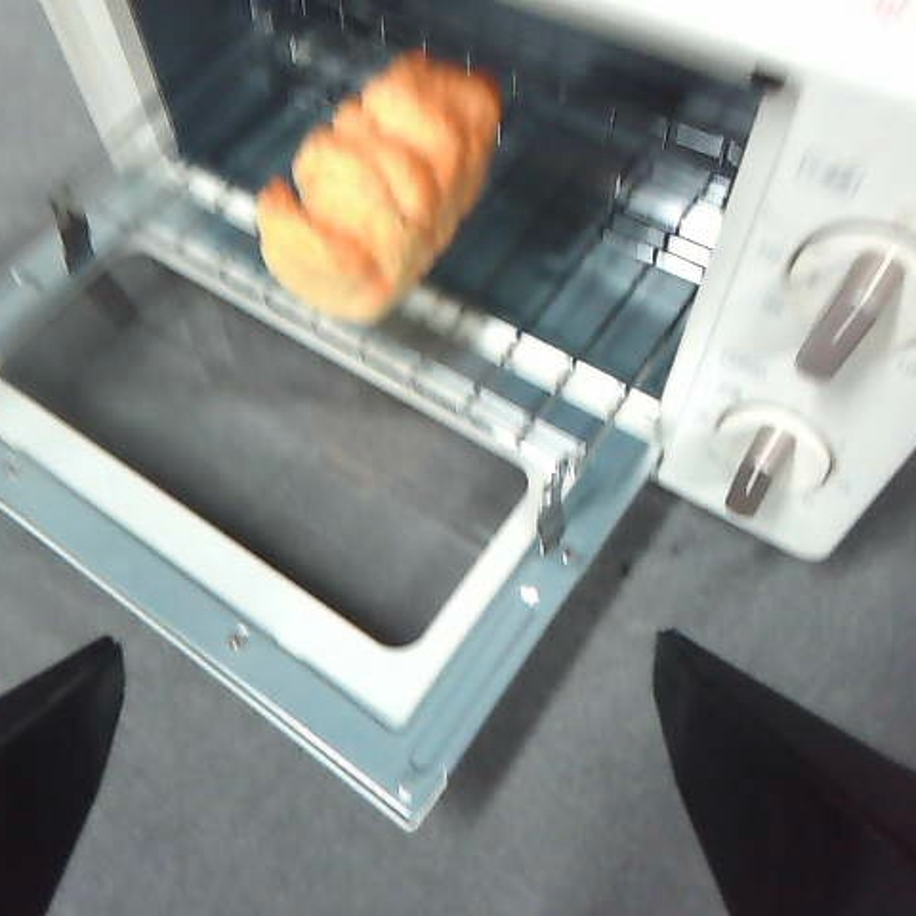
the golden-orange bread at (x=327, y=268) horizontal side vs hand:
Left.
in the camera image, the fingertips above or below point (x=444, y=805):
Above.
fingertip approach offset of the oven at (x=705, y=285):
14.8 centimeters.
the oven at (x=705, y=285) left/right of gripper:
Right.
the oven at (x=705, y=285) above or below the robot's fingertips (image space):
Above.
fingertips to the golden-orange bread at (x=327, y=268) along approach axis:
19.9 centimeters.
